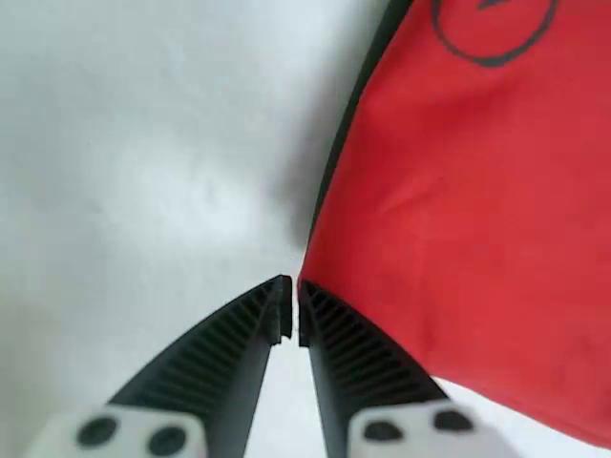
The camera's distance to the spot at column 138, row 434 comes out to 7.0 cm.
Between the spot at column 512, row 17 and the spot at column 188, row 290, the lens is nearest to the spot at column 512, row 17.
Looking at the spot at column 289, row 187 and the spot at column 305, row 298, the one further back is the spot at column 289, row 187.
The spot at column 189, row 31 sits 12.8 cm from the camera.
The spot at column 305, row 298 and the spot at column 288, row 153 are 4.9 cm apart.
